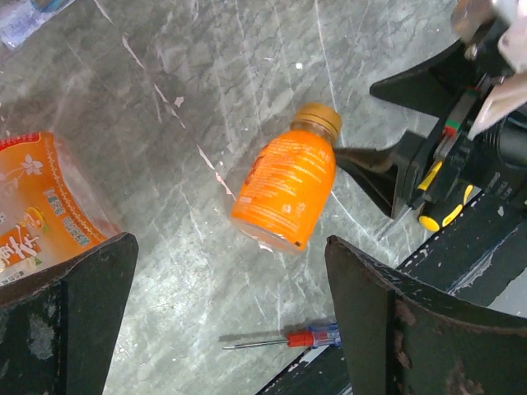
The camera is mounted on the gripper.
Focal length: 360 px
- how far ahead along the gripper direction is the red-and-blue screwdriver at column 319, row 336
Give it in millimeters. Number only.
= 28
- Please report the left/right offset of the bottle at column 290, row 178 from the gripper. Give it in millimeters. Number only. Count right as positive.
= 38
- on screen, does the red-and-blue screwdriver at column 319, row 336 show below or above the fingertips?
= Below
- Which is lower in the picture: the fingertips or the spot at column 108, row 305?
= The spot at column 108, row 305
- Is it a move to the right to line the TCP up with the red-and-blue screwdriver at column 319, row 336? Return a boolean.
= True
